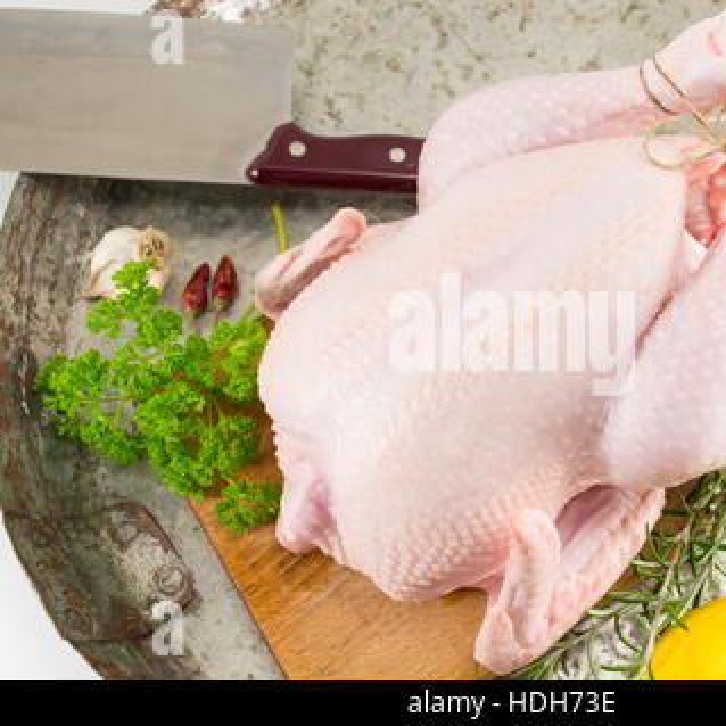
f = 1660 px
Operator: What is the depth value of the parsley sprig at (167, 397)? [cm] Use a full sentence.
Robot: Along the camera's viewing axis, the parsley sprig at (167, 397) is 77.4 cm out.
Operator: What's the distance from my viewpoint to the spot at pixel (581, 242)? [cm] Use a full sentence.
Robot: The z-distance from the camera to the spot at pixel (581, 242) is 67.8 cm.
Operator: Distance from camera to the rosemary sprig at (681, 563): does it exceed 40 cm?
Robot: yes
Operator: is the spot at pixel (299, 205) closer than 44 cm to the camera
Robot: no
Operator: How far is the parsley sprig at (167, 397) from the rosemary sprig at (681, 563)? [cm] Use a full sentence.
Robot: The 3D distance between the parsley sprig at (167, 397) and the rosemary sprig at (681, 563) comes to 25.3 cm.
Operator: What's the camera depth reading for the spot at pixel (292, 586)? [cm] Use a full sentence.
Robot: The camera depth at the spot at pixel (292, 586) is 79.2 cm.
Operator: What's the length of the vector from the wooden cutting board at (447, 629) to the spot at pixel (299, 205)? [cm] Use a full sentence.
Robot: The actual distance between the wooden cutting board at (447, 629) and the spot at pixel (299, 205) is close to 24.5 cm.
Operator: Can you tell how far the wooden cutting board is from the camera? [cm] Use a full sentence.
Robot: Along the camera's viewing axis, the wooden cutting board is 78.7 cm out.
